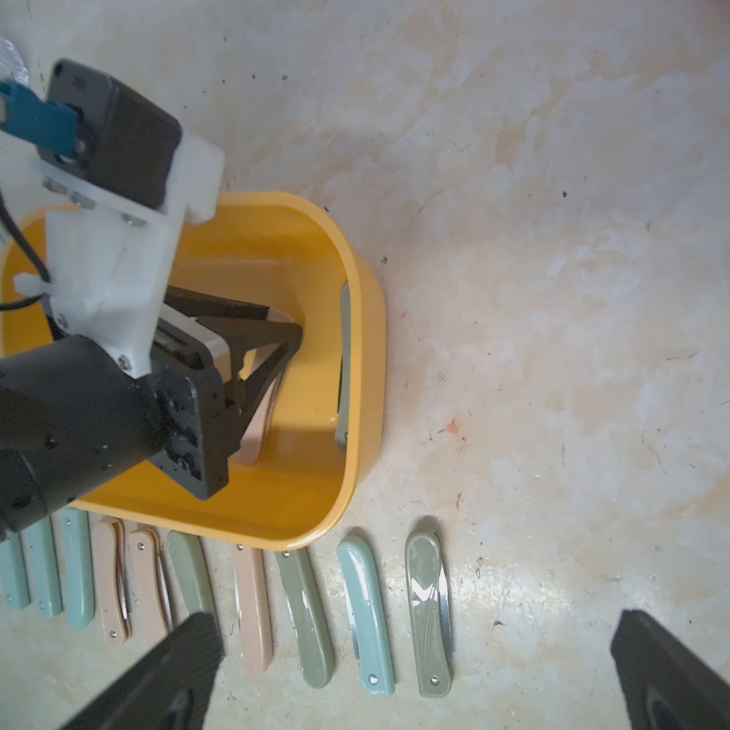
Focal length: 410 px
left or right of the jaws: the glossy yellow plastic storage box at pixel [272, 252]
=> I'd say left.
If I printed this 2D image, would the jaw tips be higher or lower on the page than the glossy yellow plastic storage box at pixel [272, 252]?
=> In the 2D image, the jaw tips appear lower than the glossy yellow plastic storage box at pixel [272, 252].
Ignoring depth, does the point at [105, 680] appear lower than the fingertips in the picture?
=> Yes.
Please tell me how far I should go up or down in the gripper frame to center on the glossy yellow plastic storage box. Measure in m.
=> Move 0.040 m up.
